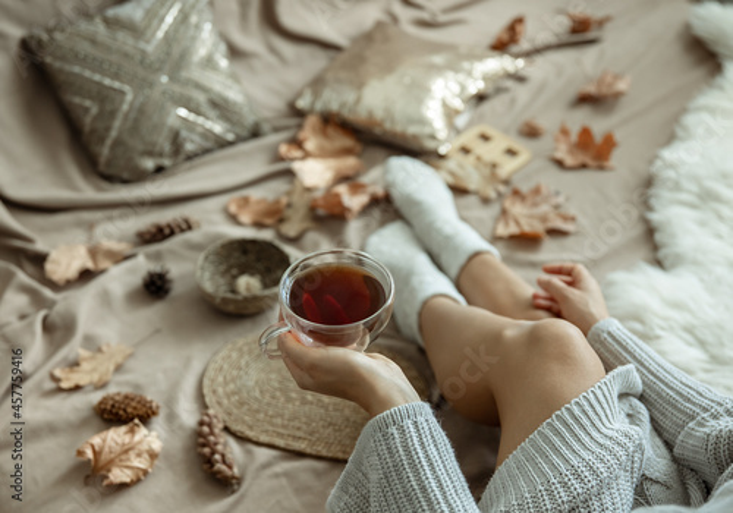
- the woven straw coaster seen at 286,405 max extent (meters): 0.29
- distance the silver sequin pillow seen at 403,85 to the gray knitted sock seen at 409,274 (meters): 0.39
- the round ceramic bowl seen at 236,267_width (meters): 0.14
